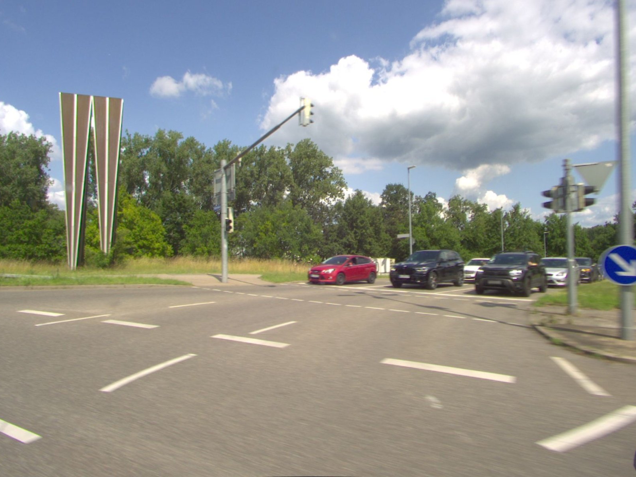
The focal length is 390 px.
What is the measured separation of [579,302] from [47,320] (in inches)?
518

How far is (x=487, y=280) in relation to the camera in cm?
1393

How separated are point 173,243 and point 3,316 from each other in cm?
6577

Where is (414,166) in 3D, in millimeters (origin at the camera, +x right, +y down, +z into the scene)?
(7382, -5285, 30082)

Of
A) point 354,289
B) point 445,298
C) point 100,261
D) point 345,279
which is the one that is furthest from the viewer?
point 100,261

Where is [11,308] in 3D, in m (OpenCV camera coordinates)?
(-7.59, 1.66, 9.48)

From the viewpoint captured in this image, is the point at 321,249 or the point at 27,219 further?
the point at 321,249

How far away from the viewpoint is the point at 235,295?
13.0m

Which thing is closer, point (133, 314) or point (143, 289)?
point (133, 314)

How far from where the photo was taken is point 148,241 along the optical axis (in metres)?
56.5

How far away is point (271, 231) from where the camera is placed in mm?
63353

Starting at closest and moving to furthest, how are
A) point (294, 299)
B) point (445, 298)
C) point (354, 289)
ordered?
point (294, 299) < point (445, 298) < point (354, 289)

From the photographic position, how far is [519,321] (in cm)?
867

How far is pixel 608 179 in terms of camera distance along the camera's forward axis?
9.11 meters

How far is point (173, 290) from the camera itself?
14.0 metres

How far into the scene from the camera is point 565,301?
36.7 ft

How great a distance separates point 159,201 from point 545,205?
77.7 metres

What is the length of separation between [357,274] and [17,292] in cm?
1368

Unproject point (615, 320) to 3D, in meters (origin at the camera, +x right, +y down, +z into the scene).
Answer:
(6.44, 1.70, 8.55)

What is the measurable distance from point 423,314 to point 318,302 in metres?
3.29

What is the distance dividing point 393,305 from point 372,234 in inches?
2196

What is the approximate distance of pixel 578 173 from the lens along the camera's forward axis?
29.9ft

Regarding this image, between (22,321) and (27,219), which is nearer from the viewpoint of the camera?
(22,321)
